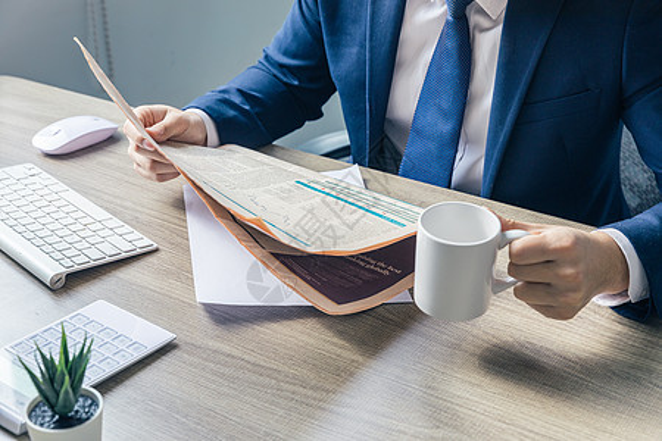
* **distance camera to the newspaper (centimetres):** 99.5
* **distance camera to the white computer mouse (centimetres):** 127.4
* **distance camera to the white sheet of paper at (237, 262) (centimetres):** 103.9
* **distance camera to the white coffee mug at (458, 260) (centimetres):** 87.2
